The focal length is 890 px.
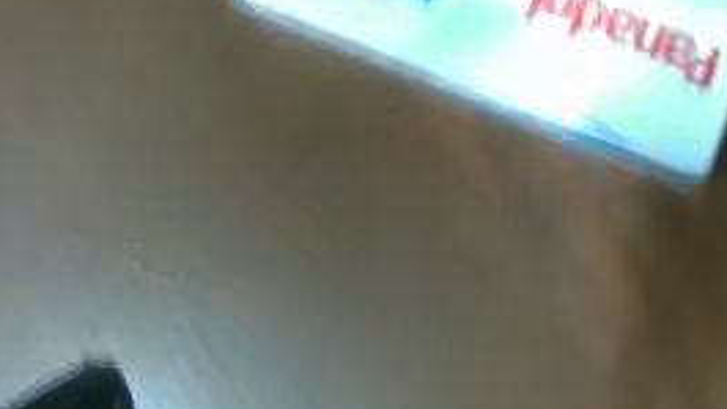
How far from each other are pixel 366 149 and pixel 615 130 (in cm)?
6.5

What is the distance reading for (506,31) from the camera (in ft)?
0.675

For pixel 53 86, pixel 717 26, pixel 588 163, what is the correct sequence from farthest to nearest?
pixel 53 86, pixel 588 163, pixel 717 26

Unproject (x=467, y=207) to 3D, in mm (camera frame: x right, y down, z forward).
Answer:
(27, 1, 226)

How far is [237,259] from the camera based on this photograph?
0.234 m

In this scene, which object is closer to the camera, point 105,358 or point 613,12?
point 613,12

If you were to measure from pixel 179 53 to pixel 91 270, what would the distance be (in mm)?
58

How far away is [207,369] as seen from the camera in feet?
0.765

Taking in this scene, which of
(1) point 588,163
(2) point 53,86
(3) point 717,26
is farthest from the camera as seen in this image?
(2) point 53,86

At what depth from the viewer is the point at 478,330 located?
223 millimetres

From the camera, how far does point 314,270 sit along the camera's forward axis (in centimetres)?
23.1

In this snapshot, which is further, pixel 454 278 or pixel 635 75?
pixel 454 278

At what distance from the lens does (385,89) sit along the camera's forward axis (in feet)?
0.763

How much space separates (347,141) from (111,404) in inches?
5.40

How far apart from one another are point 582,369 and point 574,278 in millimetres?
22

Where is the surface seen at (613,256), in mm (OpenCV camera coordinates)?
(63, 13, 219)

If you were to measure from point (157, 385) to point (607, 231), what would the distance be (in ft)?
0.378

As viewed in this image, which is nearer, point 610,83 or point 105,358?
point 610,83

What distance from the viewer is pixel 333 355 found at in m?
0.228

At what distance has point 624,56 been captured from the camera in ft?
0.658

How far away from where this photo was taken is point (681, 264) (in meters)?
0.217

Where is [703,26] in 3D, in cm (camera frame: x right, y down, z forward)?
(8.0, -4.2, 19.8)

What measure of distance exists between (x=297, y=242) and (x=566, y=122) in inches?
2.92
